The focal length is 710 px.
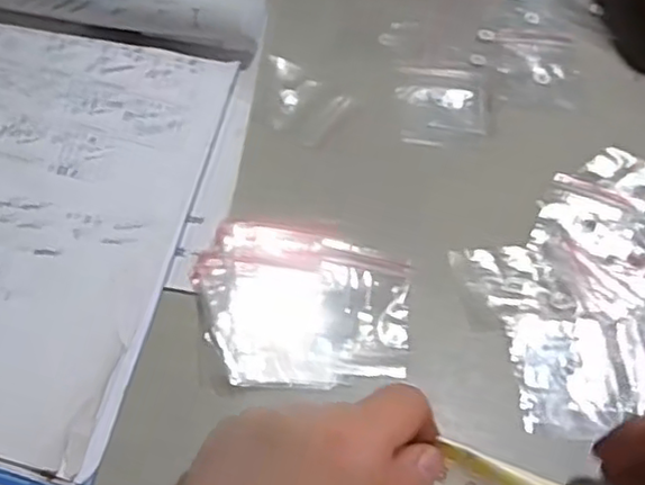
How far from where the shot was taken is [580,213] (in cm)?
43.1

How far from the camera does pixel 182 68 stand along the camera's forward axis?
1.400 ft

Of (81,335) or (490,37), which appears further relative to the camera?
(490,37)

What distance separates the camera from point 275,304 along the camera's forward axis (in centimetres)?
35.6

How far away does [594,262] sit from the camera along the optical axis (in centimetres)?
41.1

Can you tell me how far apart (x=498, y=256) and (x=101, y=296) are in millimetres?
214

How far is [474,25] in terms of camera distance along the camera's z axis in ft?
1.671

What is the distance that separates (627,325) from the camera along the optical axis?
0.390 m

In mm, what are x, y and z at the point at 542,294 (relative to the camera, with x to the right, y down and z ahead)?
(111, 29, 395)

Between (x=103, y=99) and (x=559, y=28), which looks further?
(x=559, y=28)

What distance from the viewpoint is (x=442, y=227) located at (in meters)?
0.415

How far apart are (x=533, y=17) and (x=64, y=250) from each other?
1.152ft

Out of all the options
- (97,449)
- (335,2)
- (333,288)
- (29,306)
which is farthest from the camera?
(335,2)

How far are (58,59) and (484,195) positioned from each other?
260 millimetres

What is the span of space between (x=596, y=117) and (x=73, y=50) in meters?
0.318

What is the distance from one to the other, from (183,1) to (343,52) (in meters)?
0.105

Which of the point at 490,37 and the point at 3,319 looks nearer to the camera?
the point at 3,319

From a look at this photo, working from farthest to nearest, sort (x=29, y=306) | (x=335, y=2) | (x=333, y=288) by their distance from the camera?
(x=335, y=2) → (x=333, y=288) → (x=29, y=306)

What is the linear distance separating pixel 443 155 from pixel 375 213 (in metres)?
0.060

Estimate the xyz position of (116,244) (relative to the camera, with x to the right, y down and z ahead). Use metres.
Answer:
(-0.108, 0.001, 0.360)

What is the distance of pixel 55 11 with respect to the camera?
1.367 ft

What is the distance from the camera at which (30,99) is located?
0.399 m

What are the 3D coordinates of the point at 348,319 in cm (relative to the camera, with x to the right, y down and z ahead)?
(1.2, 3.9, 36.4)
